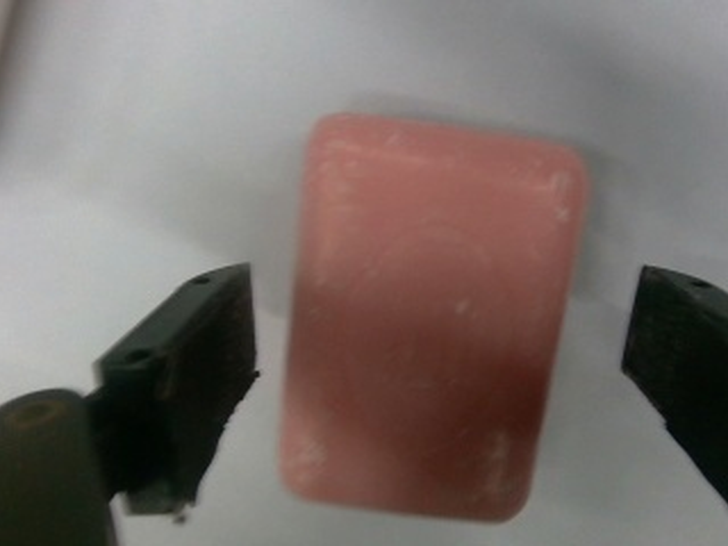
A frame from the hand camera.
How far off is the spot at pixel [30, 160] from the spot at pixel [153, 485]? Give it in centimeters. Return JSON.
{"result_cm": 9.1}
how far the spot at pixel [246, 192] from the spot at pixel [515, 369]
Give it in centimeters. Return JSON.
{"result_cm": 7.2}
What depth would a depth sensor at the camera report for the spot at pixel [515, 369]? Give it in centimeters. Return JSON.
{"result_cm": 9.2}
the depth at the spot at pixel [153, 485]? Give it in centimeters. Return JSON.
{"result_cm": 6.7}
How far back from the lens is the spot at pixel [369, 240]? Give it in centimeters. Return JSON.
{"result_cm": 9.0}
Compute the depth of the spot at pixel [683, 513] in camera coordinates. Give it in centimeters. Return JSON.
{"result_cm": 12.7}
Need depth of the spot at pixel [606, 515] from the camera. Give it in centimeters. Return JSON.
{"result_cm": 12.9}
7cm — is the spot at pixel [246, 192] closer than that to the camera? Return JSON.
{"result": false}
